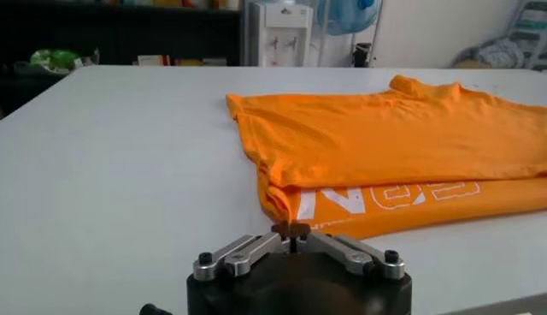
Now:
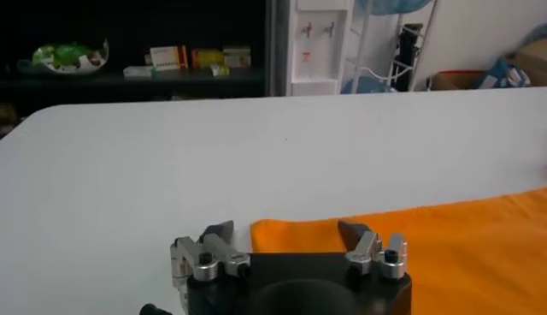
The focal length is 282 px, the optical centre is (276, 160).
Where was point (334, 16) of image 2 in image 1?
[296, 33]
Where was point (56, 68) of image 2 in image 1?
[51, 69]
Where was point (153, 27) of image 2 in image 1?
[141, 38]
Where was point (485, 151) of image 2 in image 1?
[365, 89]
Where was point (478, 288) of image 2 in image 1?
[333, 124]
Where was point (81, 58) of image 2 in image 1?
[76, 61]
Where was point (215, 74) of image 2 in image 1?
hidden
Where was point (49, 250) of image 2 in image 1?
[116, 112]
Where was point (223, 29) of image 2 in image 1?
[203, 42]
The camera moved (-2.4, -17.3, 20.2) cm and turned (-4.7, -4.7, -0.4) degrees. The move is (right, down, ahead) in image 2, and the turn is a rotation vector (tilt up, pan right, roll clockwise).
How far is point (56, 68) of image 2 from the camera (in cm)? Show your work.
Match in image 1: (51, 69)
Lens distortion: small
Without the rotation = (51, 69) rotated by (4.7, 4.7, 0.4) degrees = (81, 48)
Disparity in x = 81 - 56 = 25 px
Pixels from centre = 81 - 276 = -195 px
Depth = (focal length × move right - pixels from centre × move ahead) / disparity = (282 × (-2.4) - (-195) × 20.2) / 25 = (-676.8 - (-3939)) / 25 = 3262.2 / 25 = 130.5 cm
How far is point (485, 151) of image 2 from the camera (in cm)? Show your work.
Match in image 1: (365, 89)
Lens distortion: small
Without the rotation = (365, 89) rotated by (4.7, 4.7, 0.4) degrees = (394, 62)
Disparity in x = 394 - 485 = -91 px
Pixels from centre = 394 - 276 = 118 px
Depth = (focal length × move right - pixels from centre × move ahead) / disparity = (282 × (-2.4) - 118 × 20.2) / (-91) = (-676.8 - 2383.6) / (-91) = -3060.4 / (-91) = 33.6 cm
